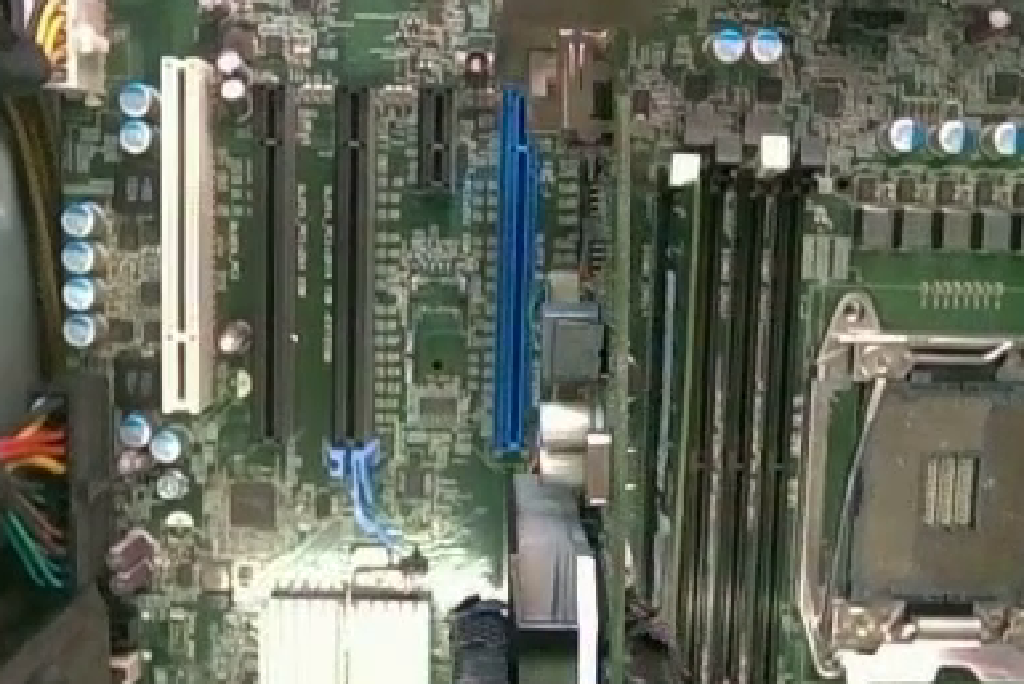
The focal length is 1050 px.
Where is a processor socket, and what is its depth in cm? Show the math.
Pixel: (958, 477)
Edges: (940, 670), (953, 337)
Apparent span = sqrt((953 - 940)^2 + (670 - 337)^2) = 333 px
Actual span ≈ 8.6 cm
Distance = focal length * actual span / apparent span = 1050 * 8.6 / 333 = 27.1 cm
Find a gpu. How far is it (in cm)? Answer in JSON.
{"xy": [551, 610], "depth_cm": 13.2}
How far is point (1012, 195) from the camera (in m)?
0.27
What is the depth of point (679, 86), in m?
0.26
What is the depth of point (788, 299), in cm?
26.5
